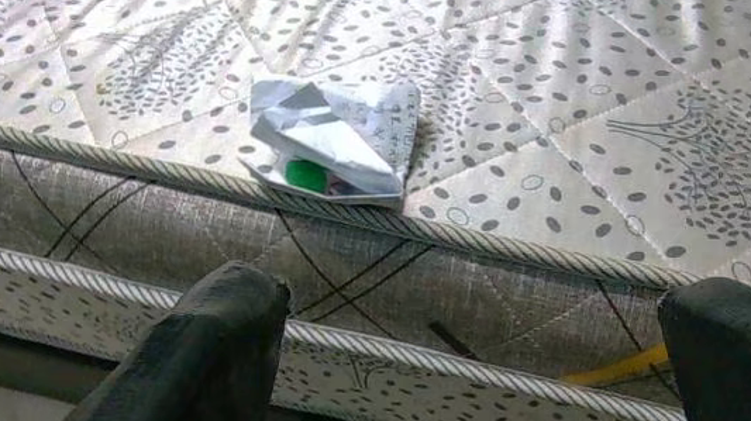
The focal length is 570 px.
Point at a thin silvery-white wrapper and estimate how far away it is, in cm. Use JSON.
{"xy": [329, 127], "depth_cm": 23.9}
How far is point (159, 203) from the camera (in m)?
0.280
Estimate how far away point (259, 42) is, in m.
0.337
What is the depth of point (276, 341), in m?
0.095
